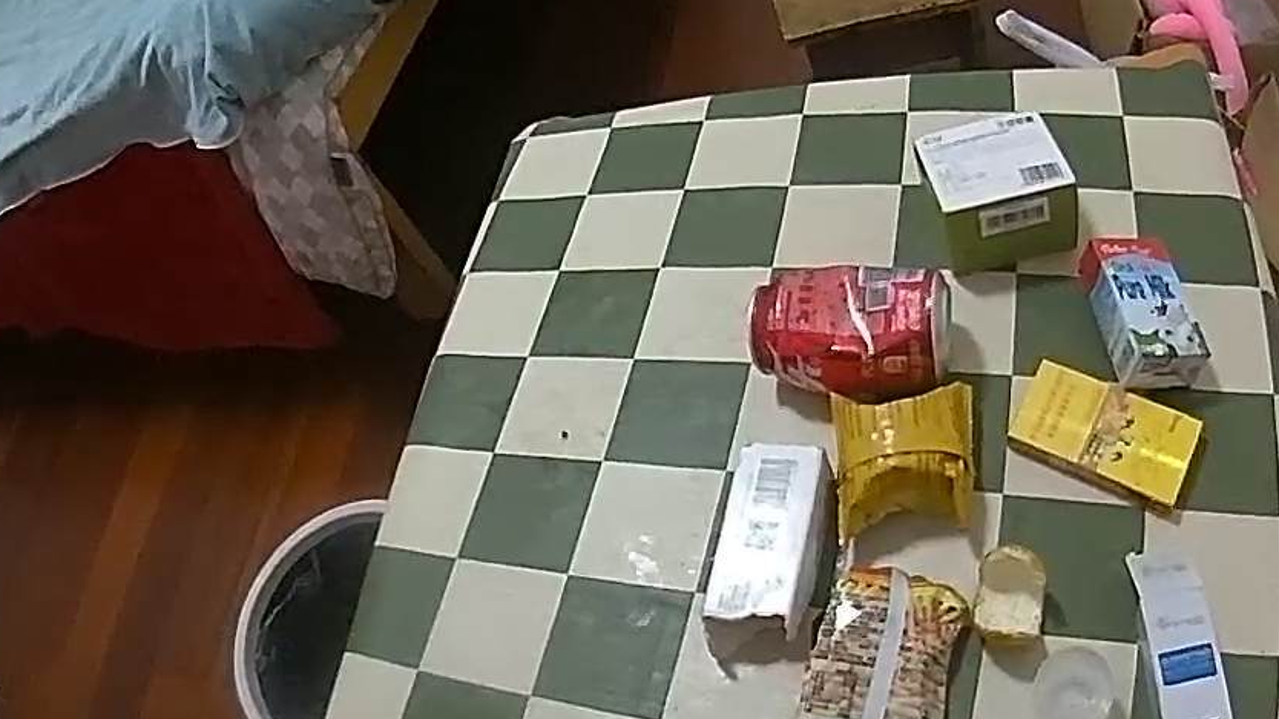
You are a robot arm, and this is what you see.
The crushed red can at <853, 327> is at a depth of 48.8 centimetres.
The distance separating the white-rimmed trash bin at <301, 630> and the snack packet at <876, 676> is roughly 63.0 centimetres.
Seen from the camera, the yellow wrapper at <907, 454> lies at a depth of 45.1 centimetres.
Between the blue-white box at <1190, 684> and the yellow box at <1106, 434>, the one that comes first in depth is the blue-white box.
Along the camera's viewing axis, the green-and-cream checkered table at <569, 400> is 61.8 centimetres out.
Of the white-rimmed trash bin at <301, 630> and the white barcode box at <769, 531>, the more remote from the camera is the white-rimmed trash bin.
